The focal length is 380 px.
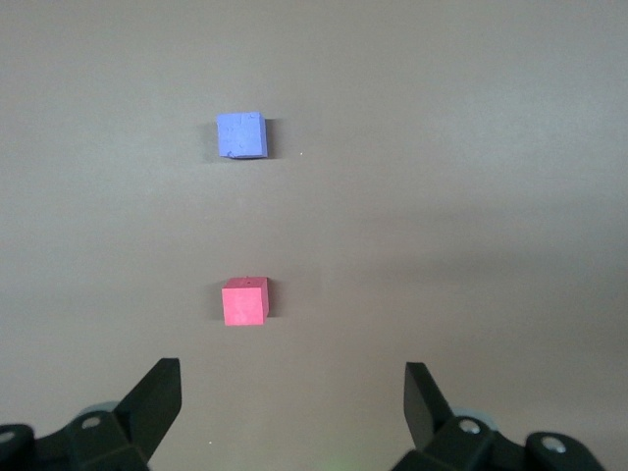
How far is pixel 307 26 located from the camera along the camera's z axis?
22.13 inches

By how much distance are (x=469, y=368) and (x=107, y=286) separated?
631 mm

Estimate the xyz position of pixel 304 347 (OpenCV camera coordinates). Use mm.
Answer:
(-21, 184, 648)

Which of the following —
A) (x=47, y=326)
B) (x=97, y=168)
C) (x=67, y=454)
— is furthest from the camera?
(x=47, y=326)

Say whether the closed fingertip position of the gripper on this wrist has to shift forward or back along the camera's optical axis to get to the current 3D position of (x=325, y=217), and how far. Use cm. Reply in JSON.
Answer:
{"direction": "forward", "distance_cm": 44.6}

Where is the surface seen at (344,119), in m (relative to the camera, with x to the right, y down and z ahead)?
(0.043, -0.185, 0.585)

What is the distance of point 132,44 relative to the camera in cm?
56.7

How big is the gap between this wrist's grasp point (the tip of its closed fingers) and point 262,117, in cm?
45.5

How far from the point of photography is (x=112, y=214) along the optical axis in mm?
611

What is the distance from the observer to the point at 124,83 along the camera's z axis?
0.577 metres

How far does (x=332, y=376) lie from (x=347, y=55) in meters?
0.521

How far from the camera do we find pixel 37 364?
2.151 feet

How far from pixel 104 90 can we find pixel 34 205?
8.61 inches

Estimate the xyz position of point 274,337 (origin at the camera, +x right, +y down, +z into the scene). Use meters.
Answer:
(-0.073, 0.165, 0.645)

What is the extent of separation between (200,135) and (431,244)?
405 millimetres

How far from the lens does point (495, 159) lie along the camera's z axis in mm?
594

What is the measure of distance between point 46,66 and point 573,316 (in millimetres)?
933

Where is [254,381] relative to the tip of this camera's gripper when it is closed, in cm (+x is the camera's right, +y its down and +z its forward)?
(-9.8, 18.4, 49.5)

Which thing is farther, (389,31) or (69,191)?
(69,191)

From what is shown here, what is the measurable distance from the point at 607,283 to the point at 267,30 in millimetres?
679

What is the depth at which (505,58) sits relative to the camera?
56.8 centimetres

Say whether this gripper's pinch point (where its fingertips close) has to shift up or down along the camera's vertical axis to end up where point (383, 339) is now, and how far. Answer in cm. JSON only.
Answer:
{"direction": "down", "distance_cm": 10.6}

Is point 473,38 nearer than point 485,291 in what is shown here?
Yes

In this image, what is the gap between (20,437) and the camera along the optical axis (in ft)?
0.316

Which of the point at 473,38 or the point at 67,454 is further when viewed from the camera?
the point at 473,38

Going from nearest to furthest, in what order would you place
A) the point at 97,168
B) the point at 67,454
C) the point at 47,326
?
the point at 67,454
the point at 97,168
the point at 47,326

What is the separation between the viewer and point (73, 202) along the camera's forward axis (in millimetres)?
608
